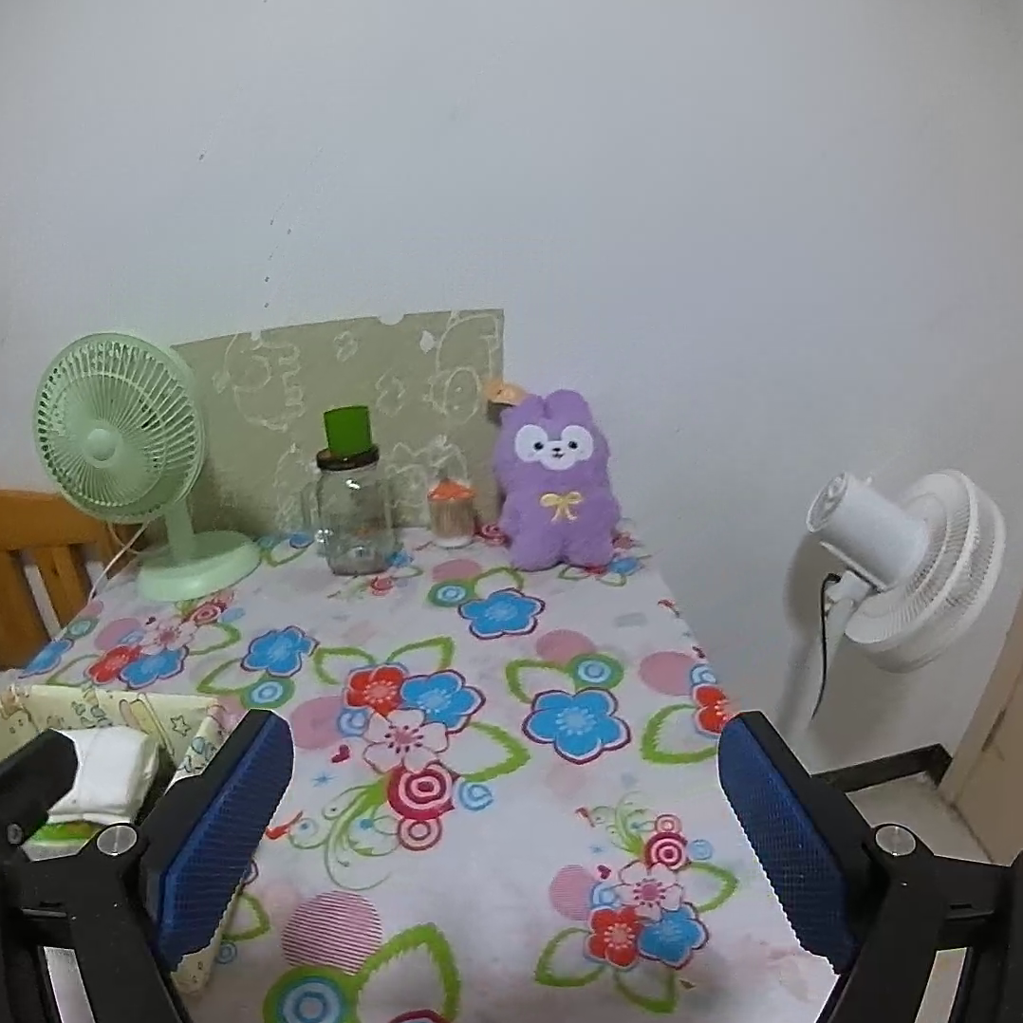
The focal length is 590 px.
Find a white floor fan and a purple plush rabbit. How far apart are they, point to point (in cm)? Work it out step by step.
White floor fan: pixel (922, 561), depth ≈ 59.8 cm
Purple plush rabbit: pixel (553, 454), depth ≈ 65.1 cm
Gap across the image ≈ 48.5 cm
Depth gap = 65.1 - 59.8 = 5.3 cm
Distance = √(gap across the image² + depth gap²) = √(48.5² + 5.3²) = 48.8 cm
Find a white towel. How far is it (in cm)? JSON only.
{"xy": [116, 758], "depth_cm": 26.0}
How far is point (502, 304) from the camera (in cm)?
67.0
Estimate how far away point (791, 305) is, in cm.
67.0
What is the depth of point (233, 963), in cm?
23.9
